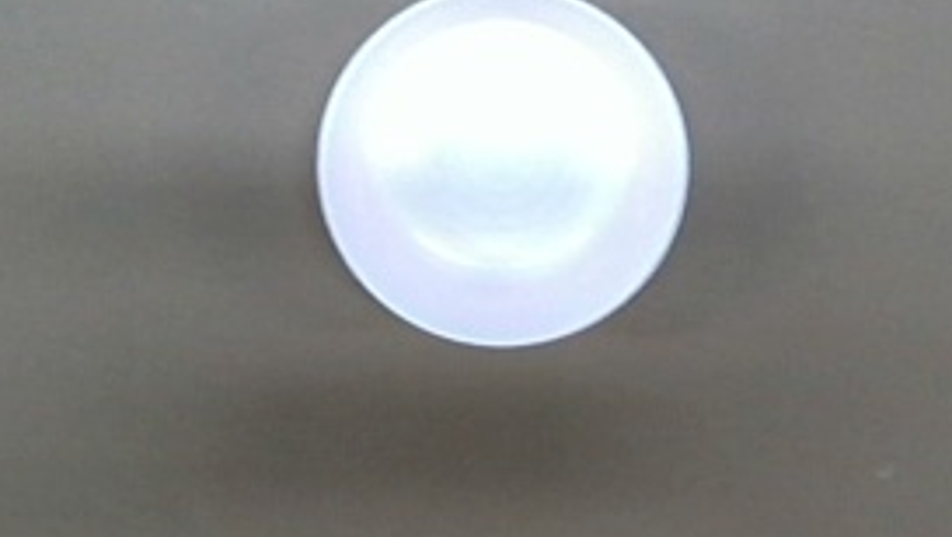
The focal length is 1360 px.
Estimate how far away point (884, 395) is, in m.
0.497
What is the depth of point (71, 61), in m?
0.473
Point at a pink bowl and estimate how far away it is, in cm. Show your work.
Location: (507, 165)
Opposite edges: (315, 165), (688, 165)
Span in pixels = 688 - 315 = 373 px
Real span ~ 12.3 cm
Distance = focal length * real span / span in pixels = 1360 * 12.3 / 373 = 44.8 cm
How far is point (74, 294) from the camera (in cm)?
48.6
